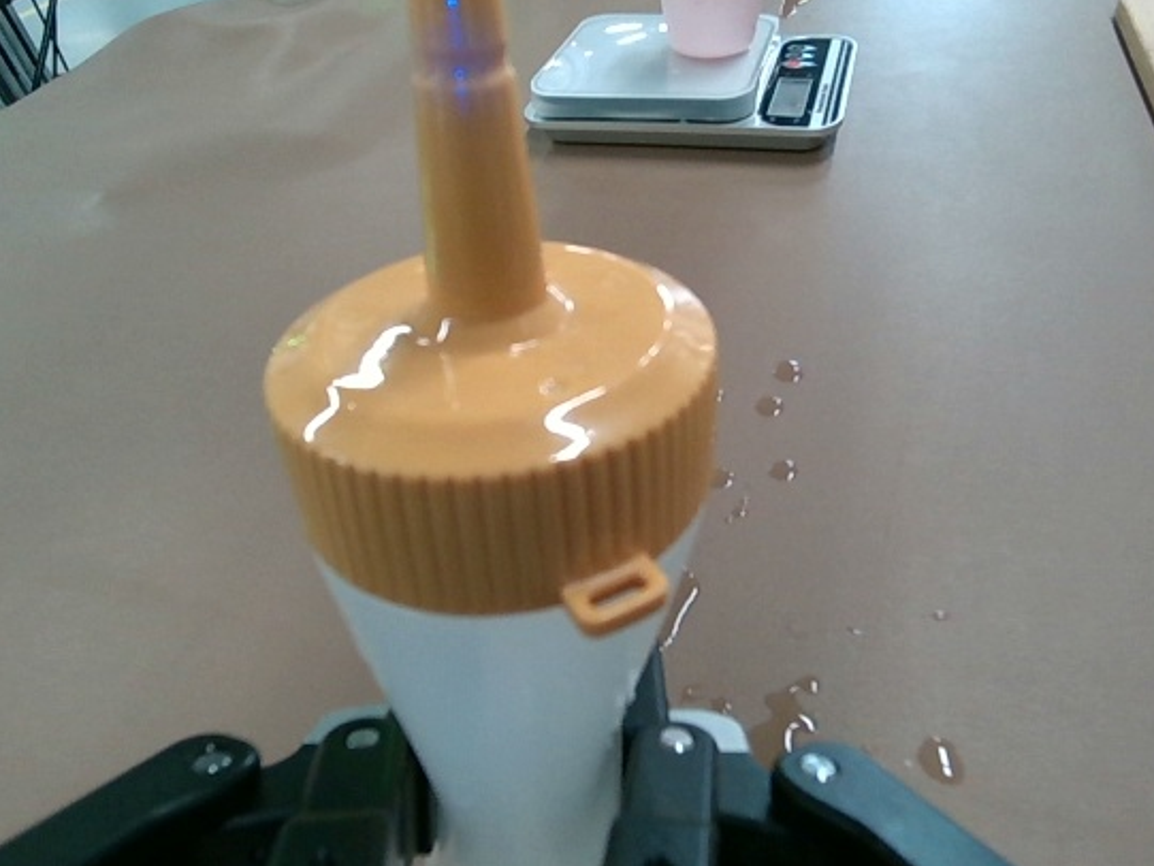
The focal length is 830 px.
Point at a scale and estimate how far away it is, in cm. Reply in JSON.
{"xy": [613, 86], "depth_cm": 51.8}
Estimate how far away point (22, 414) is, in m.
0.396
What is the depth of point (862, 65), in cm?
58.8
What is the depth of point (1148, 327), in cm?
35.5
